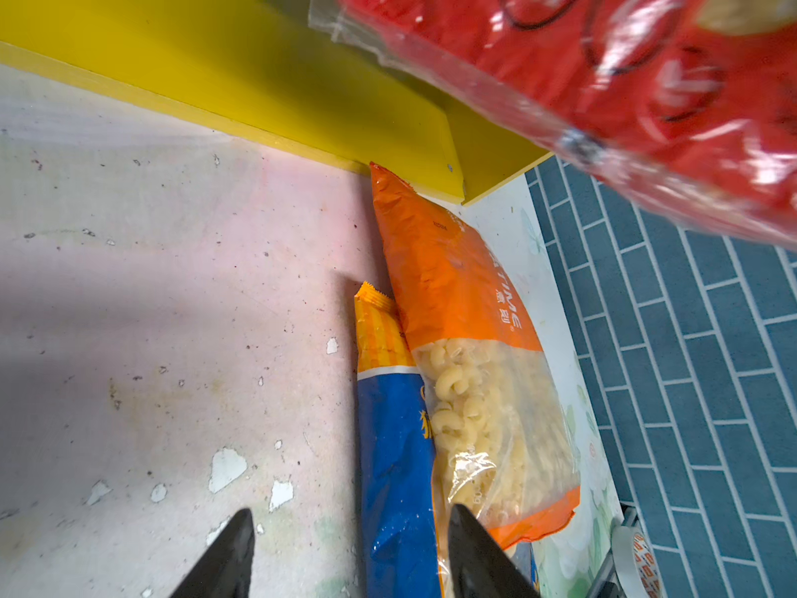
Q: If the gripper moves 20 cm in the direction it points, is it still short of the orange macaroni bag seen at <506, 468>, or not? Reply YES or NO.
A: NO
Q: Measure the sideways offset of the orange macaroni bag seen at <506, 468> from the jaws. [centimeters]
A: 10.4 cm right
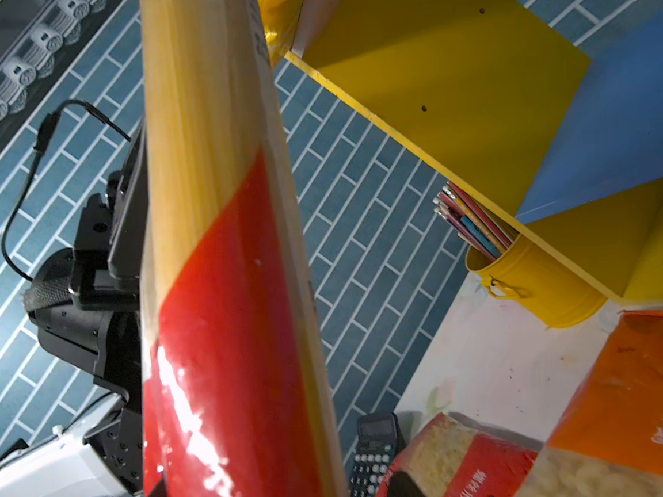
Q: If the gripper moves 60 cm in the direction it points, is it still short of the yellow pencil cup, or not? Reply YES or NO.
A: NO
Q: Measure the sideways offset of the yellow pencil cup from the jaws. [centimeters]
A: 27.3 cm right
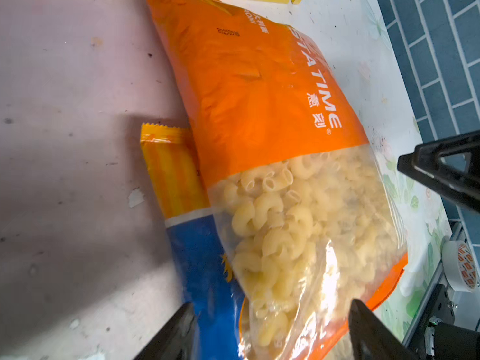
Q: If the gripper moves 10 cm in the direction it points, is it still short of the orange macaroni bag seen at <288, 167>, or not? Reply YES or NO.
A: NO
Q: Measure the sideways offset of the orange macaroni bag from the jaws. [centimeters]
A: 1.4 cm right
